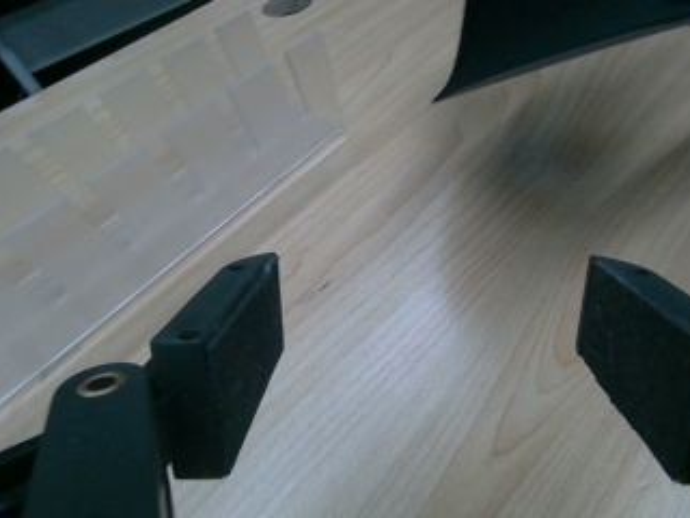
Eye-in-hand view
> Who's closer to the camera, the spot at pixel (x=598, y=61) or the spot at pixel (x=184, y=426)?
the spot at pixel (x=184, y=426)
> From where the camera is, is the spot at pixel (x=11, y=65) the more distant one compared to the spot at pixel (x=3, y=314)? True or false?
true
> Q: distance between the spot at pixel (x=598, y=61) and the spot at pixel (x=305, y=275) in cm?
25 centimetres
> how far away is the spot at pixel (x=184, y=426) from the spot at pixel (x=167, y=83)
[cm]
25 centimetres
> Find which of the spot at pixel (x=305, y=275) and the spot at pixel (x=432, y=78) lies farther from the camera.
the spot at pixel (x=432, y=78)
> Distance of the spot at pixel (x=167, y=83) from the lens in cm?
28 centimetres
